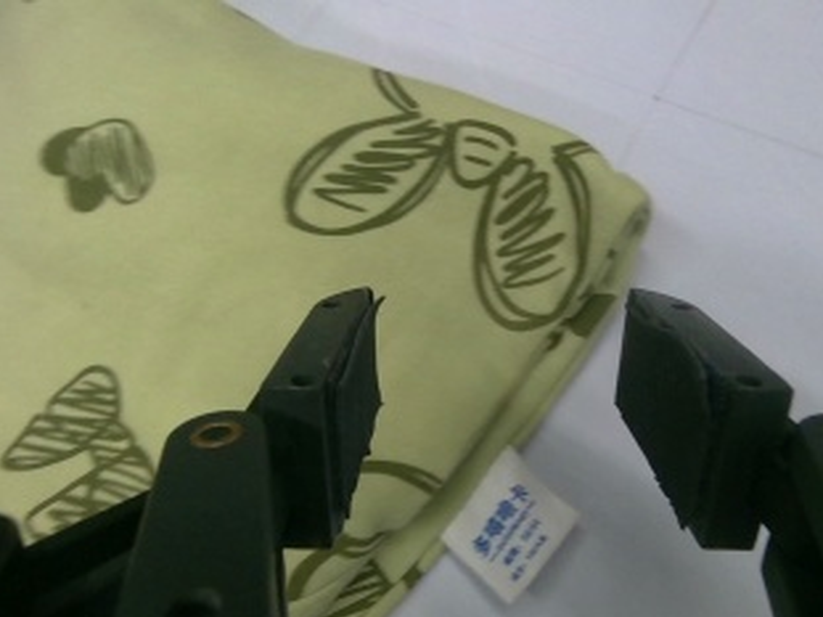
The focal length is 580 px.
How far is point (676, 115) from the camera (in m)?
0.170
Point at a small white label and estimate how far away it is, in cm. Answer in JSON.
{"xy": [509, 522], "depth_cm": 13.2}
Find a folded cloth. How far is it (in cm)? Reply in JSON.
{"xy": [160, 266], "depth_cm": 14.6}
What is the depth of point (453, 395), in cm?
13.8
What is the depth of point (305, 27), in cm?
20.1
